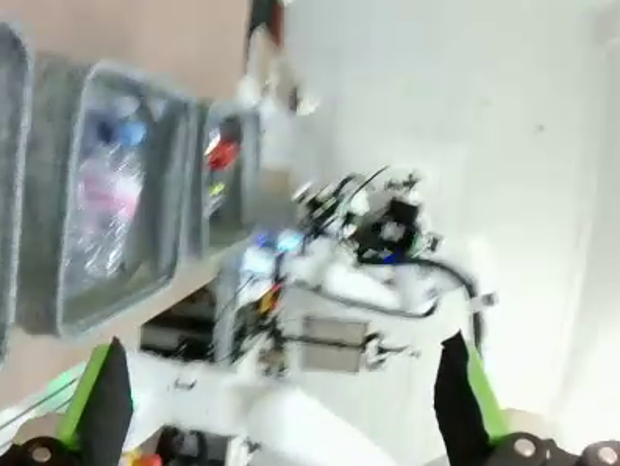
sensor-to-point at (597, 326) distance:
9.8 ft.
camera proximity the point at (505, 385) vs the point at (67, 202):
The point at (67, 202).
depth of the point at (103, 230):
1.7 ft.
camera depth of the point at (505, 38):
10.8 ft.
